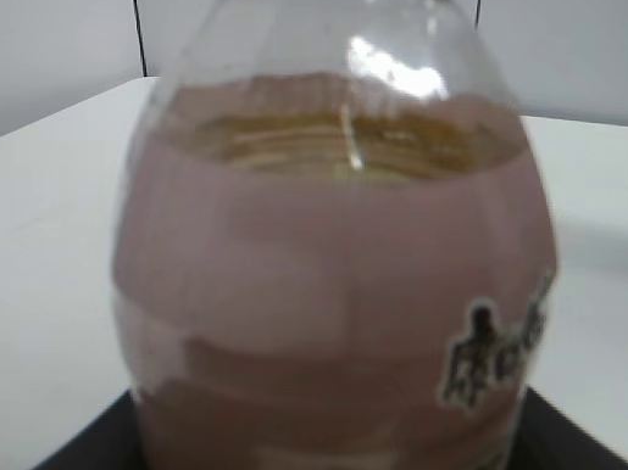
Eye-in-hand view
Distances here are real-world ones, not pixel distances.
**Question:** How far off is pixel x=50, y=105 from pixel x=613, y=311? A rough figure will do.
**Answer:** 485 mm

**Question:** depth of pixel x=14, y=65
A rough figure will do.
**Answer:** 505 mm

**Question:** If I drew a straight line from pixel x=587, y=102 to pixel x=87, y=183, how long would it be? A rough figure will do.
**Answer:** 391 mm

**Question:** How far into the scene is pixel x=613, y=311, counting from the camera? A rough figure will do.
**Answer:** 277 mm

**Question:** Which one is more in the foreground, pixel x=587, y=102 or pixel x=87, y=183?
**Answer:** pixel x=87, y=183

